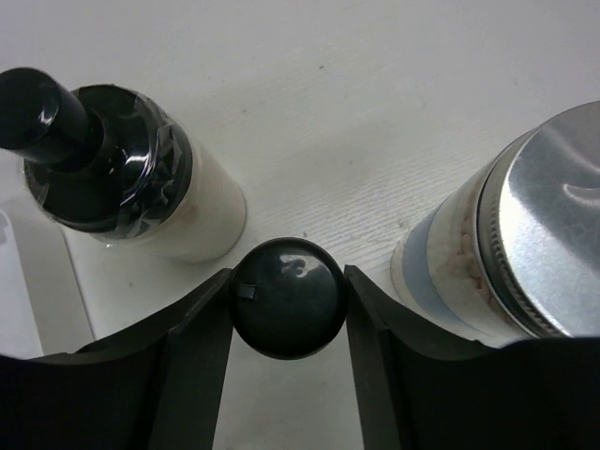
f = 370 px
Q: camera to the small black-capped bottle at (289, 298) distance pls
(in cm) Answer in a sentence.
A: The small black-capped bottle at (289, 298) lies at roughly 12.3 cm from the camera.
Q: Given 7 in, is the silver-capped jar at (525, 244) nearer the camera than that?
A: yes
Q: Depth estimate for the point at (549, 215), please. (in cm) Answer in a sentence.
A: In camera coordinates, the point at (549, 215) has a depth of 7.9 cm.
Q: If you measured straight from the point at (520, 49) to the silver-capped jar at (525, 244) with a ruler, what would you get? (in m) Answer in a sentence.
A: A string stretched from the point at (520, 49) to the silver-capped jar at (525, 244) would measure 0.231 m.
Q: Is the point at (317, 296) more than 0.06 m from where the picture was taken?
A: yes
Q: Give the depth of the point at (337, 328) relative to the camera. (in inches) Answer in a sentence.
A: Looking through the camera, the point at (337, 328) is about 4.9 in away.
